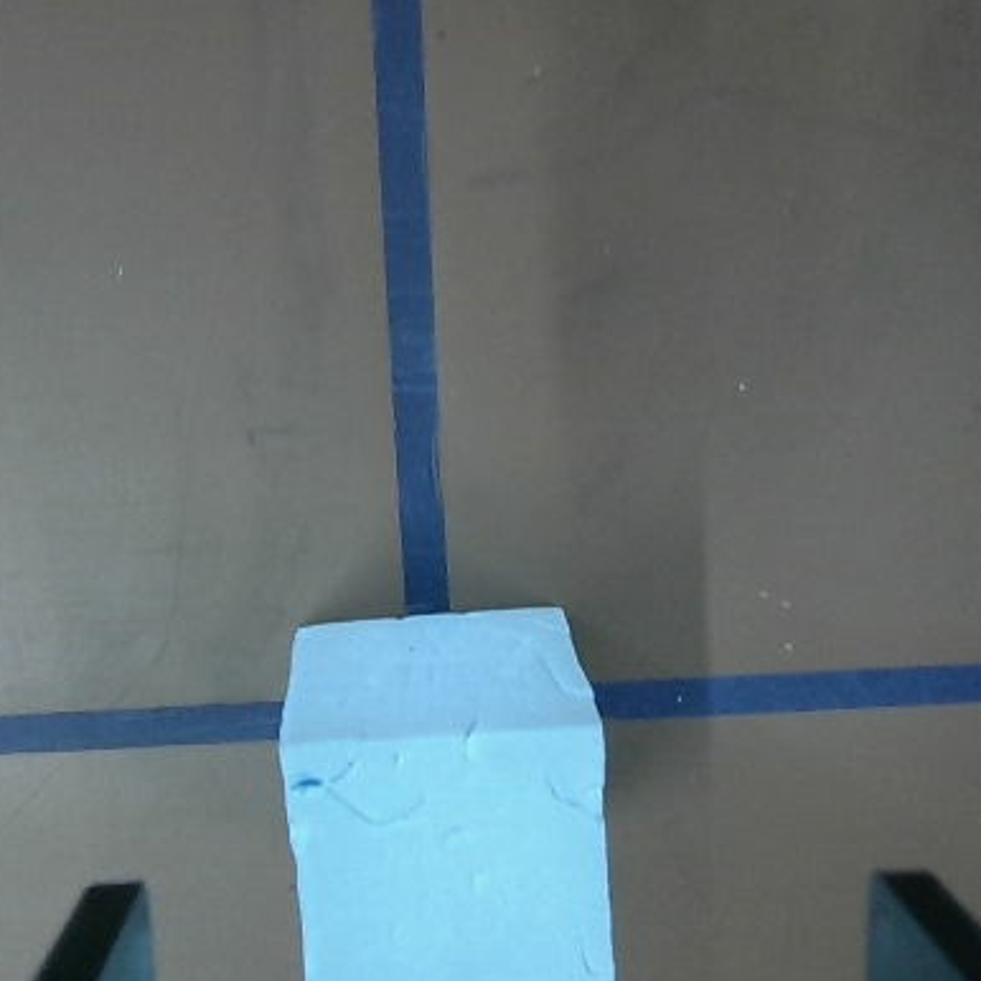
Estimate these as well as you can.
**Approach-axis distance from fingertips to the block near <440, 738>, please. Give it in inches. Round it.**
Approximately 2 inches

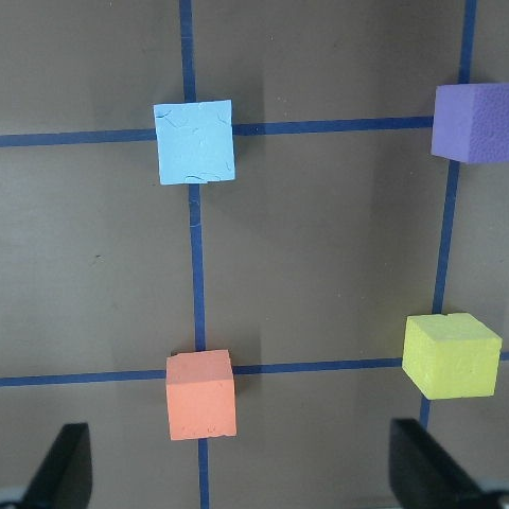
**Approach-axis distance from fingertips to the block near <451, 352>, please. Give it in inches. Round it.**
Approximately 11 inches

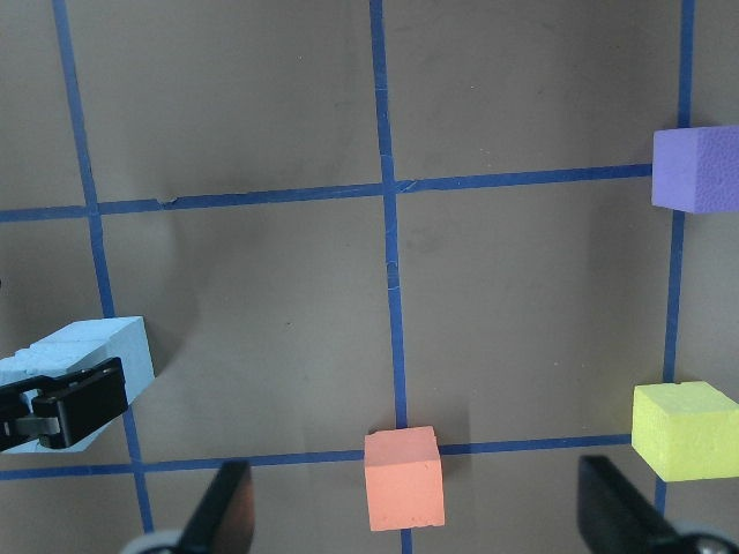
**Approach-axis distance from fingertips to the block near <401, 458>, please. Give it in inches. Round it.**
Approximately 10 inches

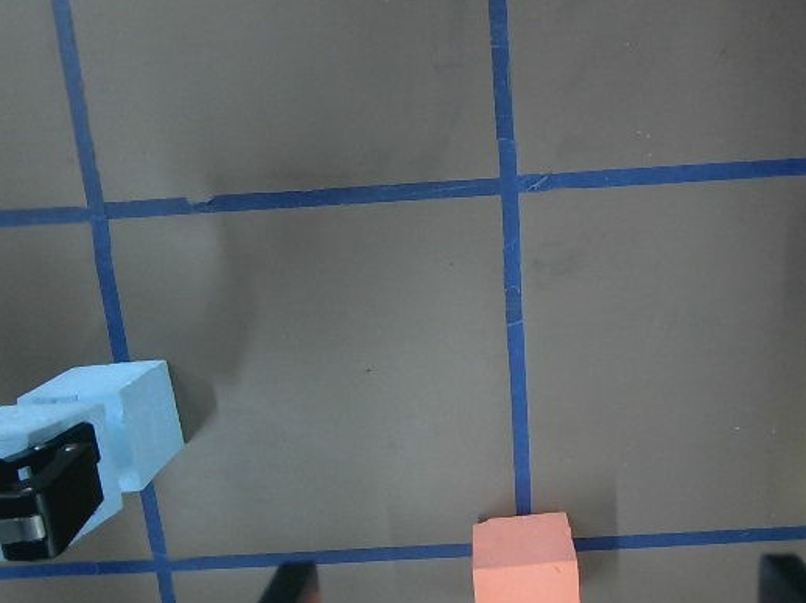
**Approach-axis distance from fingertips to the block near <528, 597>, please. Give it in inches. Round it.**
Approximately 10 inches

